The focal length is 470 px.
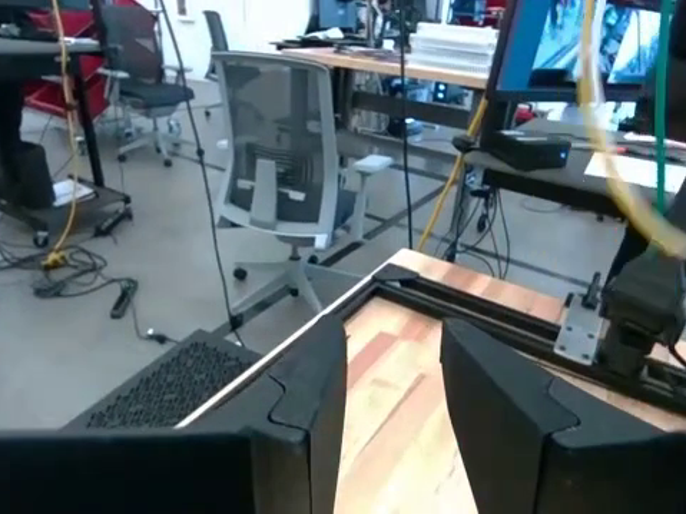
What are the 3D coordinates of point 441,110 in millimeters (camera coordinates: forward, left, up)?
(2965, -636, 938)

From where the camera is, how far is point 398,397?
22.37 inches

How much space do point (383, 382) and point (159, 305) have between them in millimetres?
1754

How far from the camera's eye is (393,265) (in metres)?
0.818

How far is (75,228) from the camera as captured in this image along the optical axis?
2645 mm

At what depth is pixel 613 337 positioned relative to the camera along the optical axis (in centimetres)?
59.2

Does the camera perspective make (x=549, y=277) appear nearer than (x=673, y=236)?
No

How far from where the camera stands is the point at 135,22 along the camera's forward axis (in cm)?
349.3

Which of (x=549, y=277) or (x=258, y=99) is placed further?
(x=549, y=277)

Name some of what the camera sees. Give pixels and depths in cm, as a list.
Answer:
- office chair (278,149): 173.1 cm

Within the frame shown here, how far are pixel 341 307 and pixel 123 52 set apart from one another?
11.644 ft

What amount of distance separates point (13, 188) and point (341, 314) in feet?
8.311

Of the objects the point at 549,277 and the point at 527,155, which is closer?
the point at 527,155

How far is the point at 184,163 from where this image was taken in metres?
3.854

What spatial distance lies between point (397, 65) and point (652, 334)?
208.8cm

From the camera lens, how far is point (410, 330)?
689 millimetres

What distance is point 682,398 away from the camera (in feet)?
1.828

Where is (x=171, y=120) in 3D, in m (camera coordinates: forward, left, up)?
(3.937, 1.441, 1.142)
